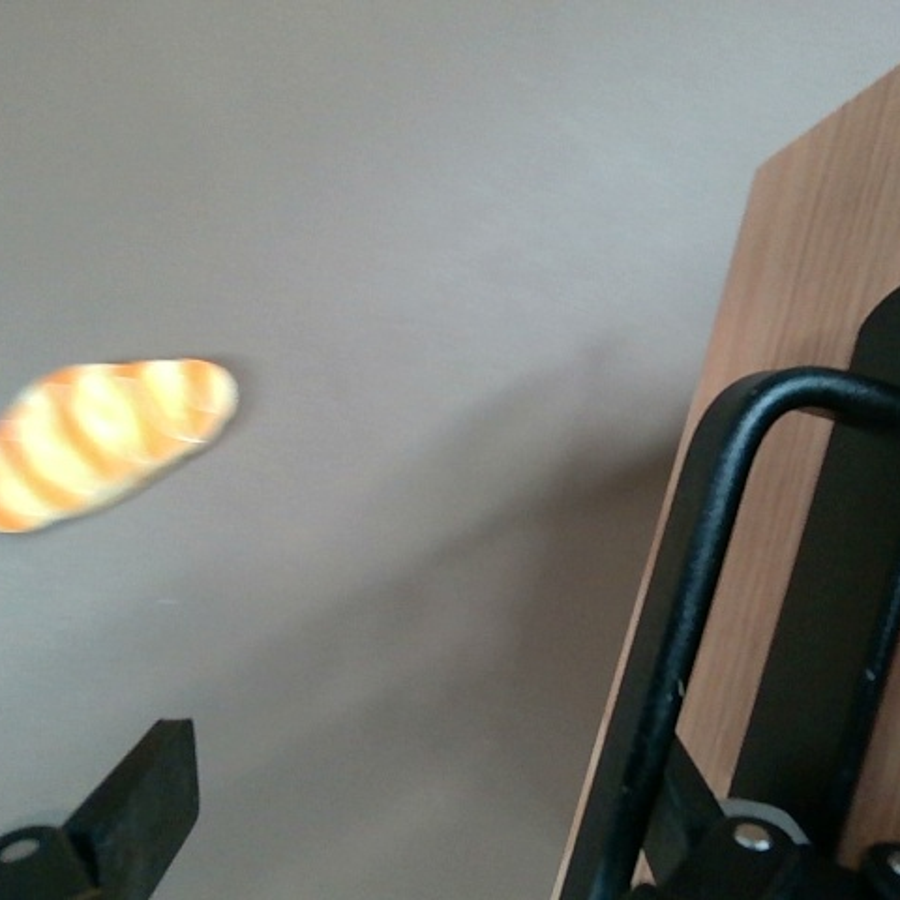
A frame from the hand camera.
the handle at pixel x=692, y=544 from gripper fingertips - 79 millimetres
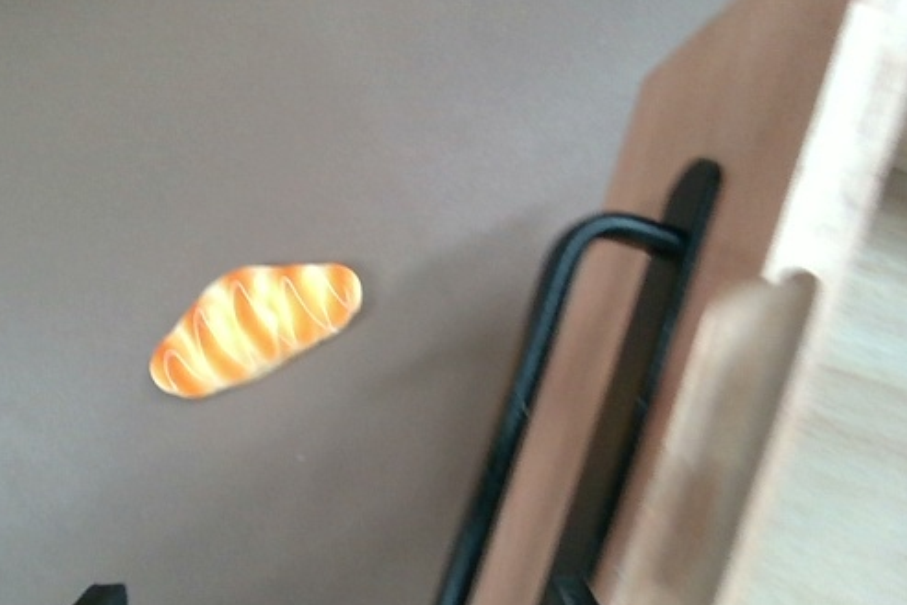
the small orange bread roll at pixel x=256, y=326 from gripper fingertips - 263 millimetres
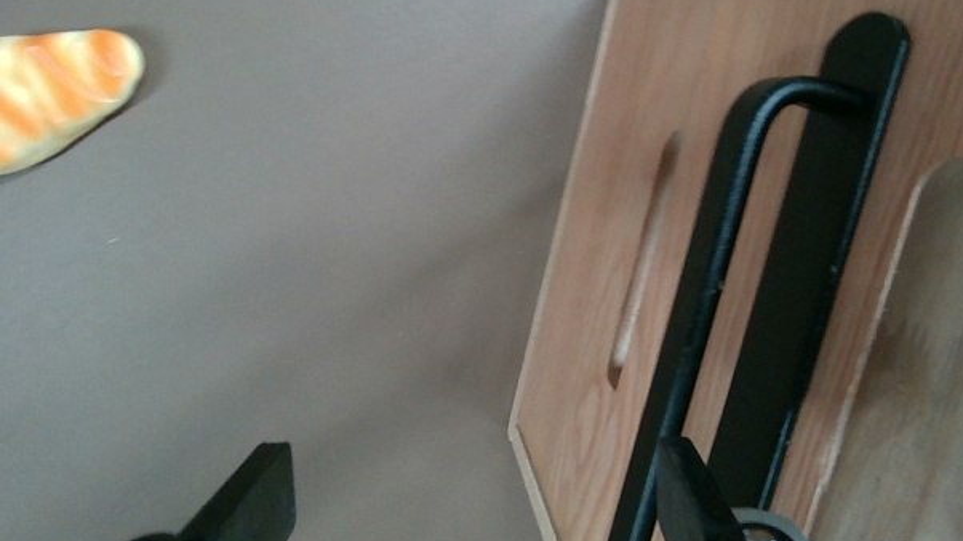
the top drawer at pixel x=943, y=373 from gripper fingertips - 111 millimetres
